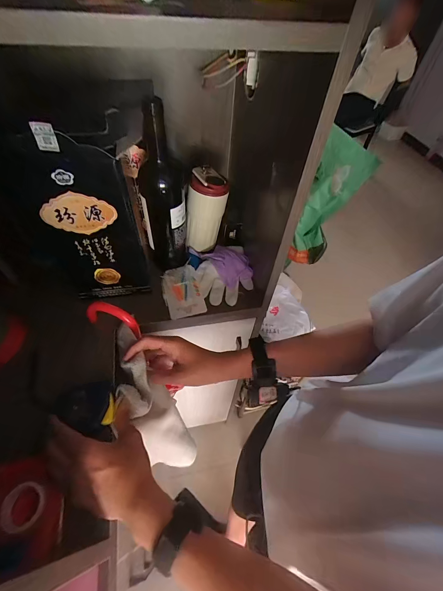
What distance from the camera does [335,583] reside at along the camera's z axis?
26.3 centimetres

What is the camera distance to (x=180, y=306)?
516mm

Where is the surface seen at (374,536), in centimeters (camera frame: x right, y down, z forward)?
(13.5, 21.2, 23.9)

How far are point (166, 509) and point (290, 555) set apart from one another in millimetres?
160

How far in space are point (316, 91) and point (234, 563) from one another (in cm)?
53.2

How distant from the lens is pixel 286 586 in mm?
259

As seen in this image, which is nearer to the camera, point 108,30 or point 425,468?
point 108,30

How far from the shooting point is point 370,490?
0.842ft

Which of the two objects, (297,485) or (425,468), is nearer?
(425,468)

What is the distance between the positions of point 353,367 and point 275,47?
38.9 cm

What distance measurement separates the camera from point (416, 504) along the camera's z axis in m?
0.21

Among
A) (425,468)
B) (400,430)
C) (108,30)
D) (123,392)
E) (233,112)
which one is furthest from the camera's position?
(233,112)

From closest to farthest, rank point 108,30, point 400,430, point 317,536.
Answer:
point 108,30
point 400,430
point 317,536

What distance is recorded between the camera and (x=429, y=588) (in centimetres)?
19.3

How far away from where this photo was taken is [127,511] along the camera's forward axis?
29.7cm

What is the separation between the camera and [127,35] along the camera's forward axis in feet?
0.62

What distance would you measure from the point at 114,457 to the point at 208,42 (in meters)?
0.43

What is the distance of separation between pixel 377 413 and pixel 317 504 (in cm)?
12.7

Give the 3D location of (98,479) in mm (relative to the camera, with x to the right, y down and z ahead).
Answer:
(-142, 212, 313)

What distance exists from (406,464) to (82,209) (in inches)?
17.77

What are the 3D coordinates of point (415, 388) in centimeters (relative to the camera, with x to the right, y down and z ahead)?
(18.3, 8.8, 25.6)

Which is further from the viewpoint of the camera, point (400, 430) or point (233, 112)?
point (233, 112)

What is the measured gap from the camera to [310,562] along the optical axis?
0.29 m
